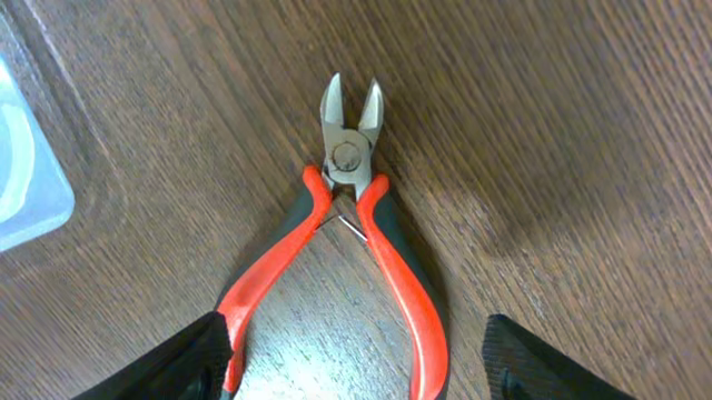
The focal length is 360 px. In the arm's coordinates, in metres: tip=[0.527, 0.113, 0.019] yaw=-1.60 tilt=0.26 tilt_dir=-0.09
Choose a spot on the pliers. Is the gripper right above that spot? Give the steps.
Pliers: at (349, 143)
Spot straight below the gripper: (351, 291)
Gap right in the image ~ 0.000 m
Gap up in the image ~ 0.049 m
Image right, in the arm's axes = (cos(yaw), sin(yaw)) = (cos(-1.60), sin(-1.60)) = (-0.029, -1.000)
Image up, in the arm's axes = (-sin(yaw), cos(yaw)) = (1.000, -0.029)
Move = gap right * image right + gap up * image up = 0.000 * (-0.029, -1.000) + 0.049 * (1.000, -0.029) = (0.049, -0.001) m
Goal = tip + move = (0.527, 0.113) + (0.049, -0.001) = (0.576, 0.112) m
Distance to move = sqrt(0.049**2 + (-0.001)**2) = 0.049 m
Lined up (within 0.02 m)? 0.049 >= 0.02, so no
